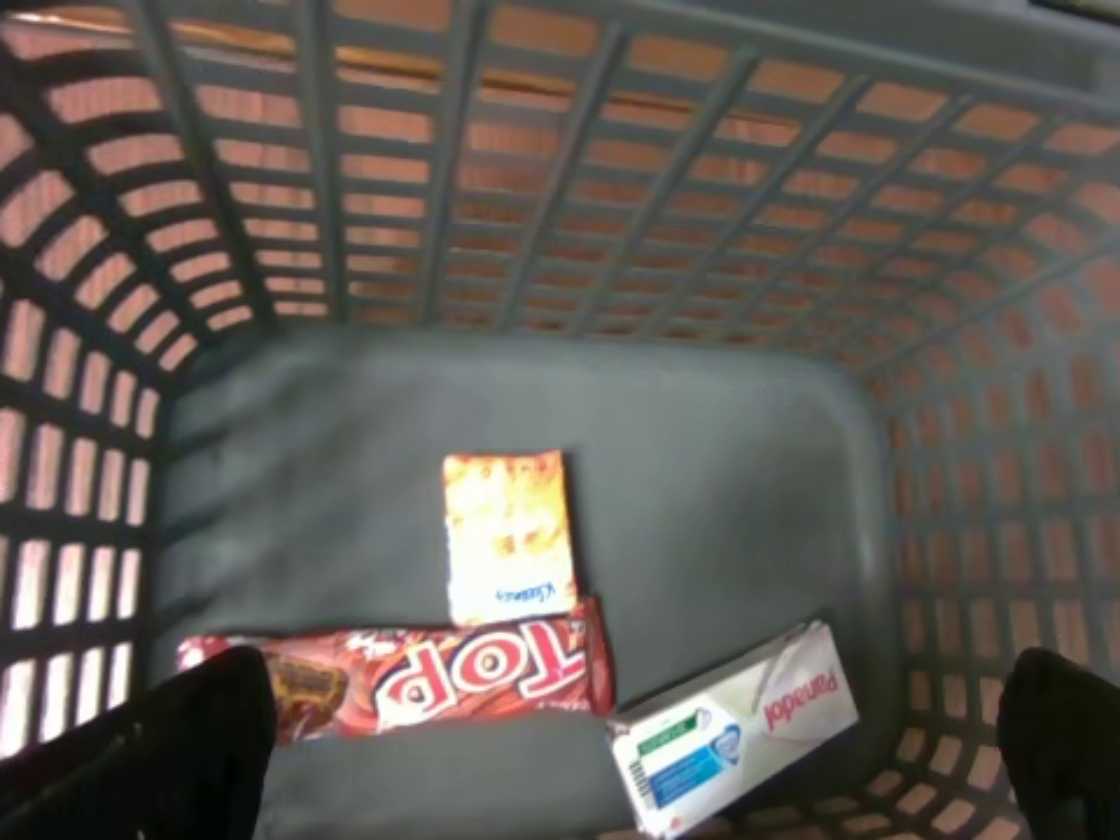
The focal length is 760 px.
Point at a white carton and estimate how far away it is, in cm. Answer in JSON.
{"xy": [729, 726], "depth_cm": 34.1}
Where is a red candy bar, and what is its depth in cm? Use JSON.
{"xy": [365, 680], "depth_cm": 31.3}
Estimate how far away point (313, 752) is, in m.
0.318
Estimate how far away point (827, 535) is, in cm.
41.4
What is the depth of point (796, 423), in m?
0.424
